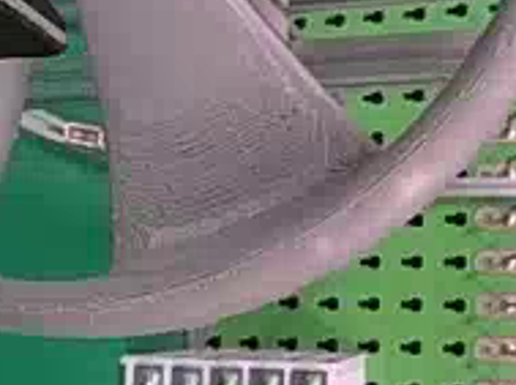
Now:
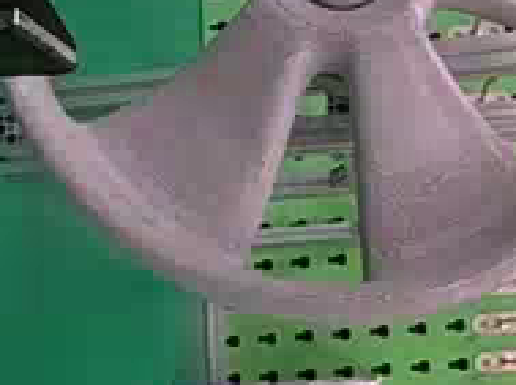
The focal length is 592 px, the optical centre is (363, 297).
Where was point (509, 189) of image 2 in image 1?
[311, 151]
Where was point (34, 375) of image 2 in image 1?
out of view
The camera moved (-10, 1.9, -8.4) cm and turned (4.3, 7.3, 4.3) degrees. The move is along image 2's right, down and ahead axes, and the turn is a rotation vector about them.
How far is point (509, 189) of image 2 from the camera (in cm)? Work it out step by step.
Match in image 1: (311, 151)
Lens distortion: small
Corrected for the turn = (311, 151) rotated by (-4.3, -7.3, -4.3) degrees = (226, 202)
Disparity in x = 226 - 509 = -283 px
Pixels from centre = 226 - 363 = -137 px
Depth = (focal length · move right - pixels from centre · move ahead) / disparity = (592 · (-10) - (-137) · (-8.4)) / (-283) = (-5920 - 1150.8) / (-283) = -7070.8 / (-283) = 25.0 cm
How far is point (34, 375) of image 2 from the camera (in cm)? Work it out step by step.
Match in image 1: out of view, so can't triangulate
Estimated depth ≈ 41.8 cm
